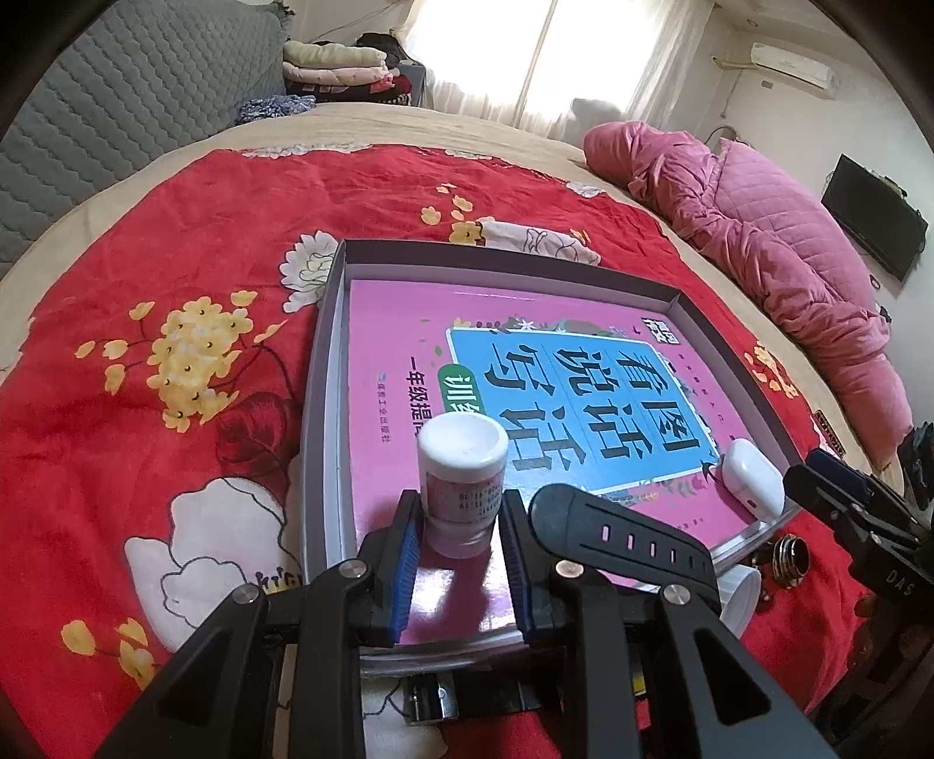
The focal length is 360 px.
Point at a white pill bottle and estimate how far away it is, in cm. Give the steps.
Position in the image: (462, 446)
Opposite edges: (420, 485), (502, 485)
Size in the image = 502 - 420 = 82 px
Actual size: about 2.4 cm
Distance from the camera = focal length * actual size / size in the image = 360 * 2.4 / 82 = 10.5 cm
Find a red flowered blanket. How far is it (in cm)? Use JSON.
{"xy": [167, 351], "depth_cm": 14.3}
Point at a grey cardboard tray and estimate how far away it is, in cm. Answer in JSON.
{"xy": [328, 539], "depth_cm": 10.8}
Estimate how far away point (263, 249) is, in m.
0.216
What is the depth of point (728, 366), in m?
0.240
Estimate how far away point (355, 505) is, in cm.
12.7
